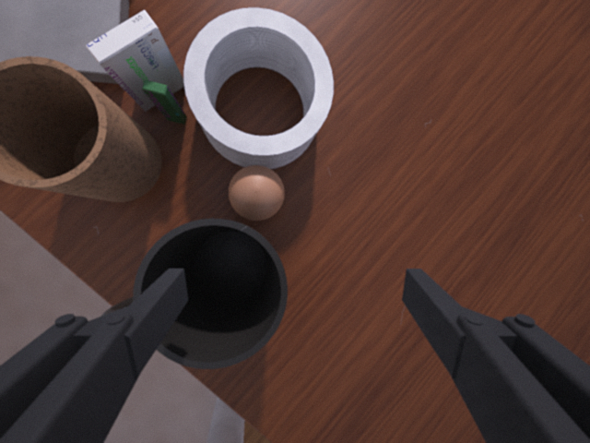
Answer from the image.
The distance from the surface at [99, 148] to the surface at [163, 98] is 61 millimetres.
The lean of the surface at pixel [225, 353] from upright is 0 deg.
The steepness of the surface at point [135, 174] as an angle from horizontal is 90 deg.
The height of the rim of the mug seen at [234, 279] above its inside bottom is 92 millimetres.
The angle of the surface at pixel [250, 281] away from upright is 90 deg.
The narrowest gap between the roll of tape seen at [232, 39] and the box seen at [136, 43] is 12 millimetres.
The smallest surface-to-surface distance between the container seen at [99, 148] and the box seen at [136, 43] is 13 millimetres.
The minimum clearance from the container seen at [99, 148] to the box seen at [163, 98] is 18 millimetres.
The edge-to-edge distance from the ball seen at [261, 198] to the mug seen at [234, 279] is 6 millimetres.
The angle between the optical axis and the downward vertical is 8 deg.
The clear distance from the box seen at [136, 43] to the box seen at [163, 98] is 11 millimetres.
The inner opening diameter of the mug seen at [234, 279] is 67 millimetres.
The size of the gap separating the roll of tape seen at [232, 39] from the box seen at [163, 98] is 10 millimetres.
